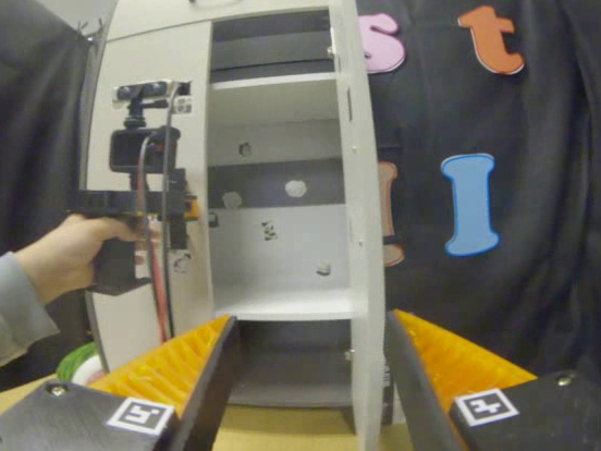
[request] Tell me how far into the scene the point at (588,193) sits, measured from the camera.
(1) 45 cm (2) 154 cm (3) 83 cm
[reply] (1) 45 cm
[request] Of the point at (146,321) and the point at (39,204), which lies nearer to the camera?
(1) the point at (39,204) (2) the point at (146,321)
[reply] (2) the point at (146,321)
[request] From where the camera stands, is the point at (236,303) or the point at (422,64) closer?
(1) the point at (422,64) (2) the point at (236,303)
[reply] (2) the point at (236,303)
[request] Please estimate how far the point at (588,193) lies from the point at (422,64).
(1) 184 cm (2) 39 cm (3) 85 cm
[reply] (2) 39 cm
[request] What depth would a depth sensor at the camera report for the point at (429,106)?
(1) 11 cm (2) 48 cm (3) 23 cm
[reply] (2) 48 cm
